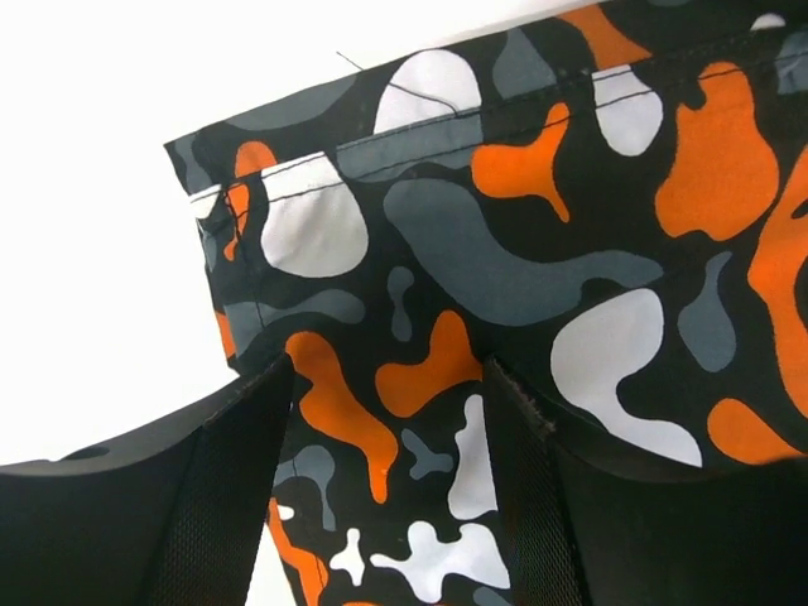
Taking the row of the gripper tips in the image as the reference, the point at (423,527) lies below it.
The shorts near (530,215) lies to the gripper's right.
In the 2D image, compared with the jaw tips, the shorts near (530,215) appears higher.
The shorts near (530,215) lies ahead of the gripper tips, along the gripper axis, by 24 millimeters.
